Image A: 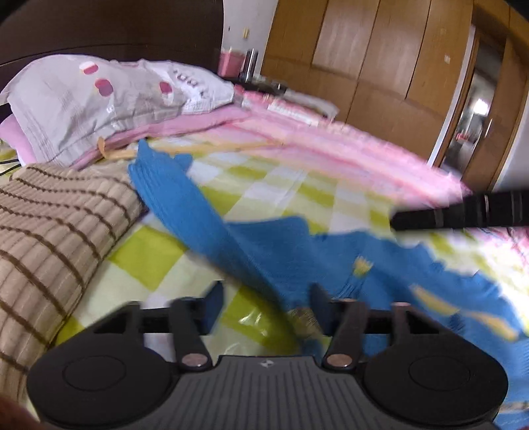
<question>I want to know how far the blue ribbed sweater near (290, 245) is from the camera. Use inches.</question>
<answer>Its depth is about 8.4 inches.</answer>
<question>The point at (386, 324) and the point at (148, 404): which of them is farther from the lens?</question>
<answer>It would be the point at (386, 324).</answer>
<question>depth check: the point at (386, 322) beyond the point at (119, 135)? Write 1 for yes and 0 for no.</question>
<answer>0</answer>
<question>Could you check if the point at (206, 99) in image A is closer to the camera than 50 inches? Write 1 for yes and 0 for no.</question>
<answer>1</answer>
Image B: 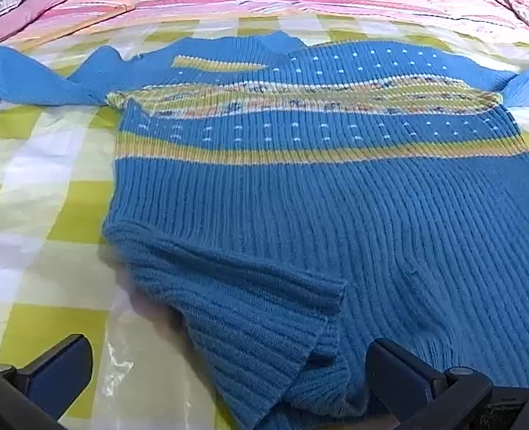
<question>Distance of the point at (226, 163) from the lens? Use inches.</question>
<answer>It's 12.1 inches away.</answer>
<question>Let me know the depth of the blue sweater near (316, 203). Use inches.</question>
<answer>About 10.7 inches from the camera.</answer>
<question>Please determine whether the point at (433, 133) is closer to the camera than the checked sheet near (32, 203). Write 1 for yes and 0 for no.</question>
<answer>0</answer>
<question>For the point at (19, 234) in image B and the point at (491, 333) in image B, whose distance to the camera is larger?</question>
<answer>the point at (19, 234) in image B</answer>
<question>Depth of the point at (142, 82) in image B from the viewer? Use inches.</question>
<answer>Depth: 15.1 inches.</answer>
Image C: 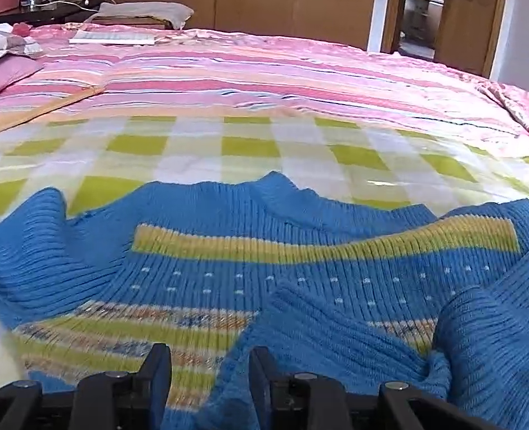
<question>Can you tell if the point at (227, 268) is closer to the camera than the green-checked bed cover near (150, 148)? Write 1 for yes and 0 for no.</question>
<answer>1</answer>
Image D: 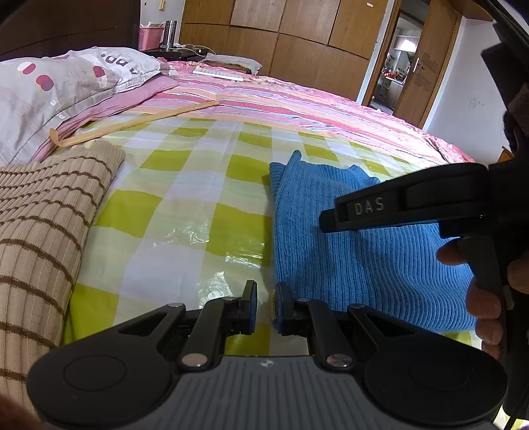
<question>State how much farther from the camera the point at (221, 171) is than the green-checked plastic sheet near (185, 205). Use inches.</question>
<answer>About 2.3 inches.</answer>
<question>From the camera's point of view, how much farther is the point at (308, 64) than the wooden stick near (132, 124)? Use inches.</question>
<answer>Approximately 55.5 inches.</answer>
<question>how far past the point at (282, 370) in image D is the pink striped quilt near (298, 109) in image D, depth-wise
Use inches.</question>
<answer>My estimate is 23.4 inches.</answer>
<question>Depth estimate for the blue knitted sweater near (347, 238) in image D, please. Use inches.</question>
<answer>Approximately 8.0 inches.</answer>
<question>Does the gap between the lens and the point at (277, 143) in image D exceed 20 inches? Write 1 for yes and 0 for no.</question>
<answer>0</answer>
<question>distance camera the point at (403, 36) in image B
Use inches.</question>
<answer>Roughly 22.0 inches.</answer>
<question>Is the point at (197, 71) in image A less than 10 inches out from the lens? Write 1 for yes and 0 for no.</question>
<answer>0</answer>
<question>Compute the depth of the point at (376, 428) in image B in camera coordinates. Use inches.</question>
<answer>7.0 inches or so.</answer>
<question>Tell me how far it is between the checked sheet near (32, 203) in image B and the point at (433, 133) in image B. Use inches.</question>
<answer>roughly 12.2 inches</answer>
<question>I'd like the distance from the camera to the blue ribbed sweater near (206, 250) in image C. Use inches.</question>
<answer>About 10.3 inches.</answer>
